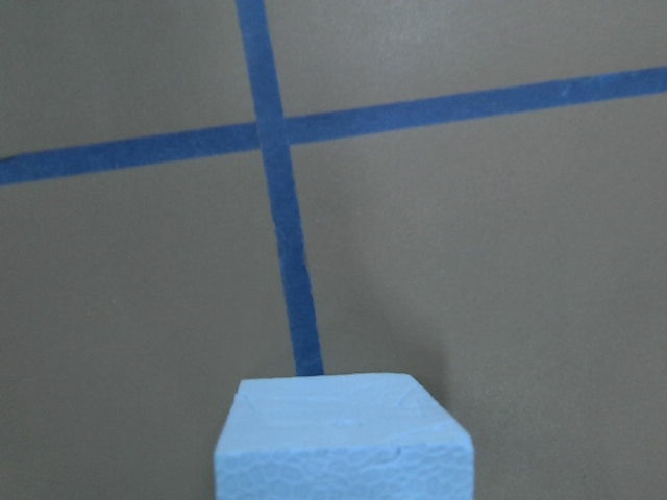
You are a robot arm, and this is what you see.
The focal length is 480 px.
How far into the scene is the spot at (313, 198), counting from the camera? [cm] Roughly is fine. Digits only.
17
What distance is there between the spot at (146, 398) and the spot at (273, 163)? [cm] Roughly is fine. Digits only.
9
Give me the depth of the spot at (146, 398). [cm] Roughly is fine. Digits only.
17
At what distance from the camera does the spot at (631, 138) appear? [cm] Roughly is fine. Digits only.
18
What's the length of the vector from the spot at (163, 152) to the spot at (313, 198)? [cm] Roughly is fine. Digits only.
6
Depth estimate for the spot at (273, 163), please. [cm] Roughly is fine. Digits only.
17
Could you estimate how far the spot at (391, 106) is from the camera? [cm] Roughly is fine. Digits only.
17
